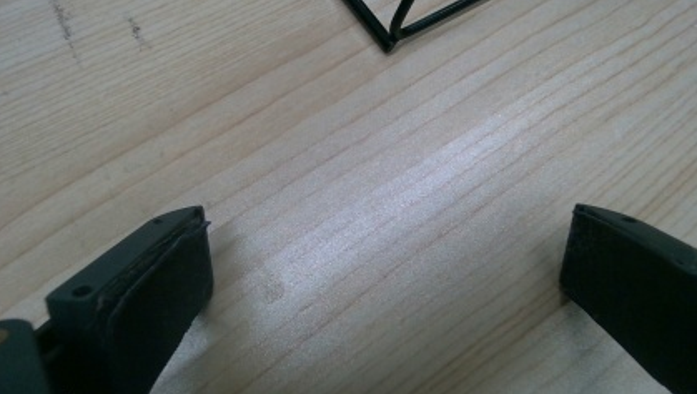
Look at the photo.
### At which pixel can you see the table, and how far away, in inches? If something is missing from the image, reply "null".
[345, 165], 4.3 inches

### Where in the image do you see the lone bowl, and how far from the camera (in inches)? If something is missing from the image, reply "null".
null

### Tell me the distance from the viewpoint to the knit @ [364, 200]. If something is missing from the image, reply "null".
null

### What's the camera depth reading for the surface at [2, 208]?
The camera is 4.2 inches from the surface at [2, 208].

